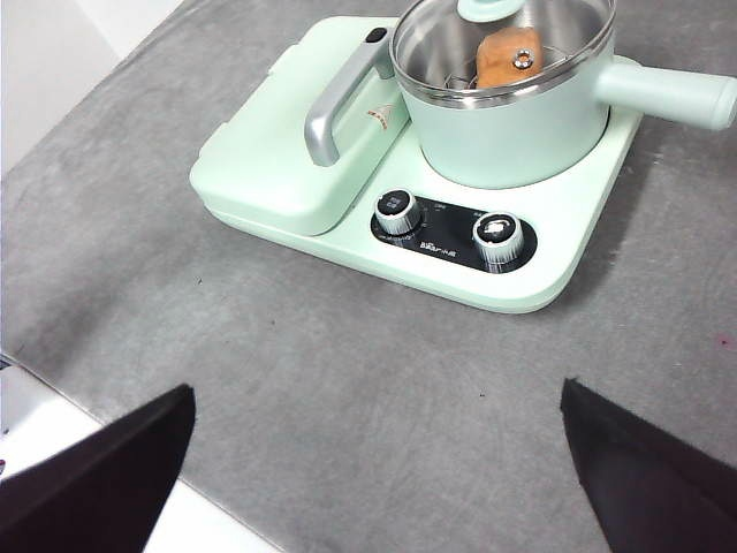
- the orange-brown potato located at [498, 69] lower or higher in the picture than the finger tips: Higher
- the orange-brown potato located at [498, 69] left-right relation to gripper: Right
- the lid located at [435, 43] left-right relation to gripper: Right
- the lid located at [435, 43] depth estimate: 388 mm
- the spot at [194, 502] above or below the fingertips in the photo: Below
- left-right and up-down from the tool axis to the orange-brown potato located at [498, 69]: 81 mm right / 74 mm up
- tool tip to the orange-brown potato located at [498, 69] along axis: 275 mm
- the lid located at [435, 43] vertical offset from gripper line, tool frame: 92 mm up
